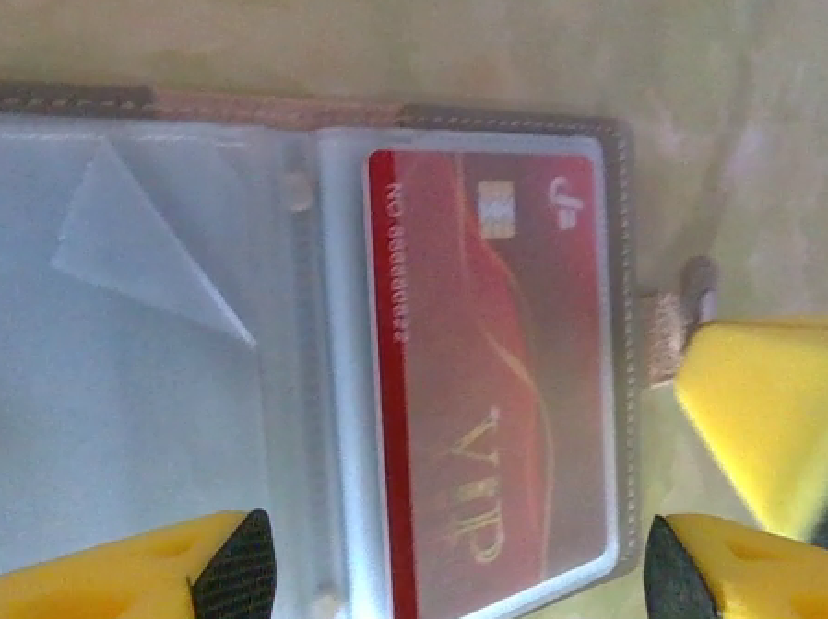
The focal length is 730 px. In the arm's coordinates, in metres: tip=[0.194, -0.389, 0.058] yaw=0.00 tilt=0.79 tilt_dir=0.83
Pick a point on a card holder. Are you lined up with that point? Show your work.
Card holder: at (133, 310)
Where the gripper would land if lowered straight down: (348, 458)
Gap right in the picture ≈ -0.035 m
Gap up in the picture ≈ 0.025 m
Picture right, in the arm's axes = (cos(yaw), sin(yaw)) = (cos(0.00), sin(0.00)) = (1.000, 0.000)
Picture up, in the arm's axes = (-sin(yaw), cos(yaw)) = (0.000, 1.000)
Move = gap right * picture right + gap up * picture up = -0.035 * (1.000, 0.000) + 0.025 * (0.000, 1.000) = (-0.035, 0.025) m
Goal = tip + move = (0.194, -0.389) + (-0.035, 0.025) = (0.159, -0.364) m
Length of the move = sqrt((-0.035)^2 + 0.025^2) = 0.043 m
Lined up (within 0.02 m)? 0.043 >= 0.02, so no
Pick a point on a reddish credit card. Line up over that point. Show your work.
Reddish credit card: at (485, 240)
Where the gripper would land if lowered straight down: (348, 458)
Gap right in the picture ≈ 0.025 m
Gap up in the picture ≈ 0.038 m
Picture right, in the arm's axes = (cos(yaw), sin(yaw)) = (cos(0.00), sin(0.00)) = (1.000, 0.000)
Picture up, in the arm's axes = (-sin(yaw), cos(yaw)) = (0.000, 1.000)
Move = gap right * picture right + gap up * picture up = 0.025 * (1.000, 0.000) + 0.038 * (0.000, 1.000) = (0.025, 0.038) m
Goal = tip + move = (0.194, -0.389) + (0.025, 0.038) = (0.219, -0.351) m
Length of the move = sqrt(0.025^2 + 0.038^2) = 0.045 m
Already lined up (within 0.02 m)? 0.045 >= 0.02, so no
